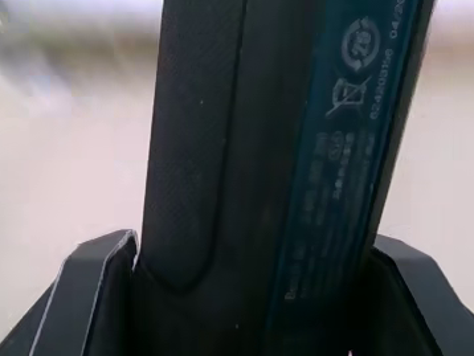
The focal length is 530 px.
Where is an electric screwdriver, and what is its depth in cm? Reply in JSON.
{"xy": [297, 5], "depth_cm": 5.7}
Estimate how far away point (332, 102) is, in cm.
6.1
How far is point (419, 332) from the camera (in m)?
0.06
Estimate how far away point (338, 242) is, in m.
0.07
